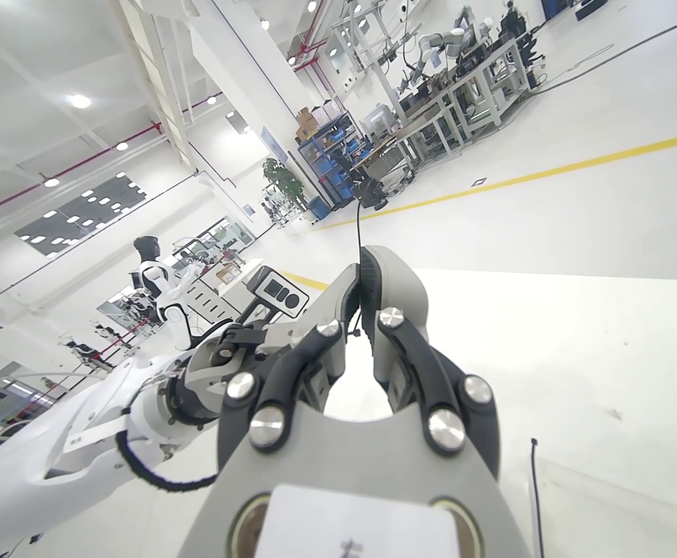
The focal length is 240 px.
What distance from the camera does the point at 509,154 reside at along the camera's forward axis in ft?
7.981

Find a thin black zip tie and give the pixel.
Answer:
(359, 227)

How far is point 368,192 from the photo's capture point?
3854 millimetres

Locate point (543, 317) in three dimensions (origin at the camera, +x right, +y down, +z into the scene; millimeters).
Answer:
(259, 79, 329)

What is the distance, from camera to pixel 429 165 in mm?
3888

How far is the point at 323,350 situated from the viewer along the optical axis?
8.0cm

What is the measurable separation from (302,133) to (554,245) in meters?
4.509

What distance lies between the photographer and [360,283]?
11.9 cm

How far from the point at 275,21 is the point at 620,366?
7167 millimetres

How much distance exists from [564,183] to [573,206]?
0.305m

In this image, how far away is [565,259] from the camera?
3.838ft

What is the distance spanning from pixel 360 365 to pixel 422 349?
412mm

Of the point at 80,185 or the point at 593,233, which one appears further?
the point at 80,185

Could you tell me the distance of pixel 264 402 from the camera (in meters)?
0.064

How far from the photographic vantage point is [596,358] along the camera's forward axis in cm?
26.1

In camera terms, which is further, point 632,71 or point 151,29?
point 151,29

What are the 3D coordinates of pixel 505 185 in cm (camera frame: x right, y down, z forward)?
(126.8, -65.6, 202.4)

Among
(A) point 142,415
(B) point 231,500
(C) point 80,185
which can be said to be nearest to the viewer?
(B) point 231,500
